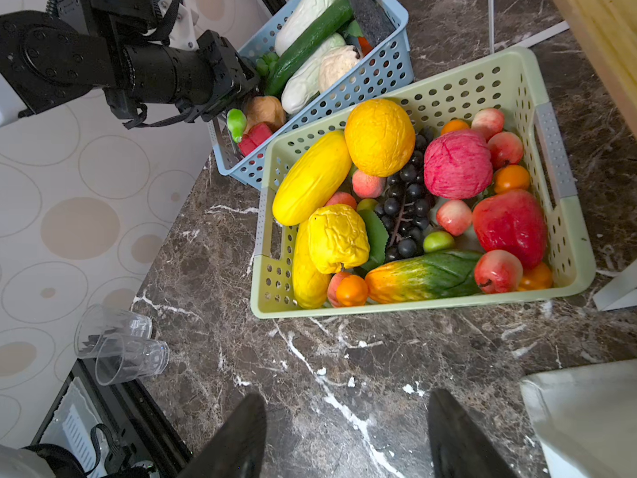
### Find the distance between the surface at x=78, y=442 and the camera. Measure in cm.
52.9 cm

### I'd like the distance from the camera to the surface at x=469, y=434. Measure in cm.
6.9 cm

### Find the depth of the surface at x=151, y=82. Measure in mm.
320 mm

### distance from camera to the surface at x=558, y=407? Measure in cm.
22.3 cm

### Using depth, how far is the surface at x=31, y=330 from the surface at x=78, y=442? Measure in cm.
19.0 cm

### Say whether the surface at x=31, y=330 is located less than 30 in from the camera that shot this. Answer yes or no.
Yes

